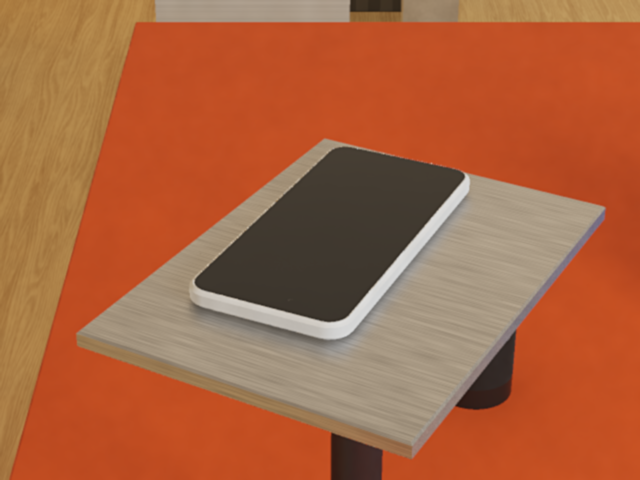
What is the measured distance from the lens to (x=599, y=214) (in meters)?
0.678

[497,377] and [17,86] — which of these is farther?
[17,86]

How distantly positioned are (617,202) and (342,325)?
2.124ft

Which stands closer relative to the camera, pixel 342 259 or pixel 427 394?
pixel 427 394

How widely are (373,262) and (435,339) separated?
2.08 inches

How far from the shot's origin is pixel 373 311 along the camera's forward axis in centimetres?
60.3

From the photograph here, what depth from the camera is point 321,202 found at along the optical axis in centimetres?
66.8

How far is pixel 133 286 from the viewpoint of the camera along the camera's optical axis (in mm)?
1067

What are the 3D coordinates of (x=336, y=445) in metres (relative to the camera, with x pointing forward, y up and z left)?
(0.676, -0.095, -0.008)

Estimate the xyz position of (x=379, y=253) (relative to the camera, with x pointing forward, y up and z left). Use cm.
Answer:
(62.8, -0.6, -2.6)

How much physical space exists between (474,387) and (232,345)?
37.6 cm

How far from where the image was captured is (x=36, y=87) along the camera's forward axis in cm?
298.3

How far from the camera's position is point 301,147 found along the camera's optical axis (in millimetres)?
1268

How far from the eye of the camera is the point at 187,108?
4.389 ft

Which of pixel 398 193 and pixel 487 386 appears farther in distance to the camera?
pixel 487 386

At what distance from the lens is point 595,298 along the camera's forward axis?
105.5 cm

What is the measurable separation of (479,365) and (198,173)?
0.680 metres

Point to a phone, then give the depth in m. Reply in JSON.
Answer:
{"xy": [331, 243], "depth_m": 0.635}
